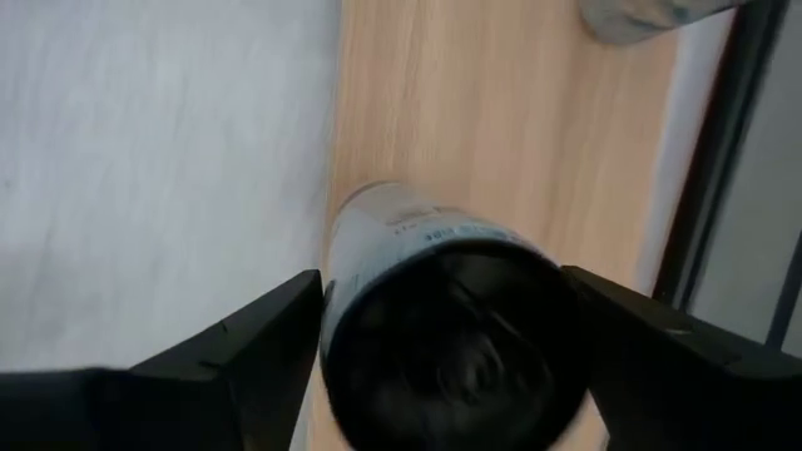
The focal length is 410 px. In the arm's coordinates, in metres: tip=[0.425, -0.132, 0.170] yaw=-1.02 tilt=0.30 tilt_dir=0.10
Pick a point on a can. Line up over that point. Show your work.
Can: at (453, 346)
Where the gripper would land: (441, 295)
Offset right in the image ~ -0.004 m
Offset up in the image ~ -0.005 m
Image right, in the arm's axes = (cos(yaw), sin(yaw)) = (cos(-1.02), sin(-1.02)) = (0.523, -0.852)
Image up, in the arm's axes = (-sin(yaw), cos(yaw)) = (0.852, 0.523)
Move = offset right * image right + offset up * image up = -0.004 * (0.523, -0.852) + (-0.005) * (0.852, 0.523) = (-0.006, 0.001) m
Target = tip + move = (0.425, -0.132) + (-0.006, 0.001) = (0.419, -0.131) m
Distance to move = sqrt((-0.006)**2 + 0.001**2) = 0.006 m
Already lined up (within 0.02 m)? 0.006 < 0.02, so yes
